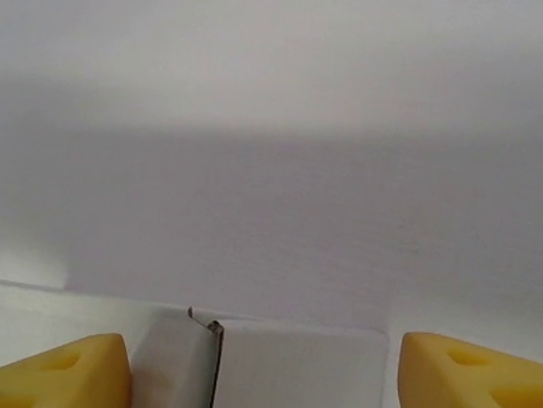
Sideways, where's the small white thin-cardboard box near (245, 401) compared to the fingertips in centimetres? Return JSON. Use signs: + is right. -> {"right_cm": -0.3}
